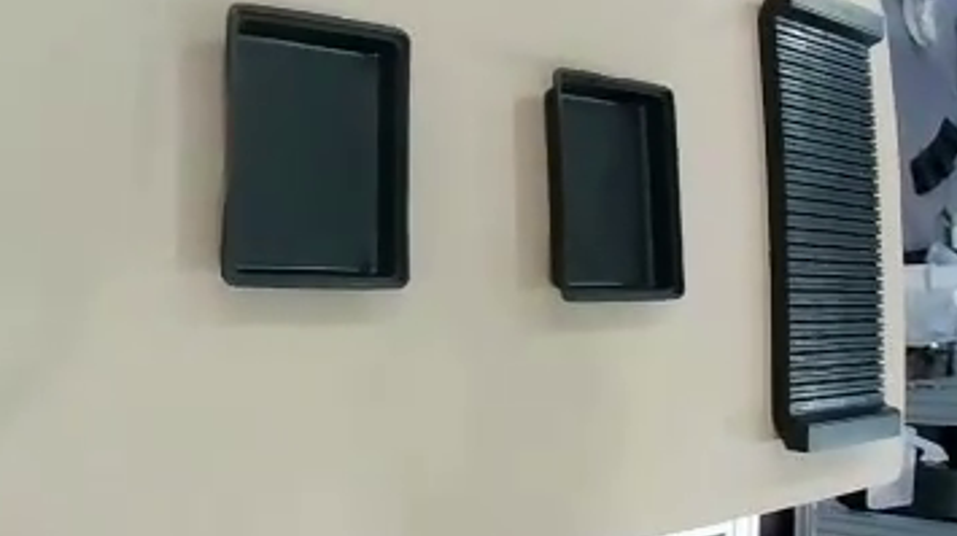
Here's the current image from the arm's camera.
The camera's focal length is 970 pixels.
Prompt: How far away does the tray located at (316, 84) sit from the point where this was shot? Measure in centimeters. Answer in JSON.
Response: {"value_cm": 68}

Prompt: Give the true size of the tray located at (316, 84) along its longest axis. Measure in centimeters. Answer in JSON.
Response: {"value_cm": 19}

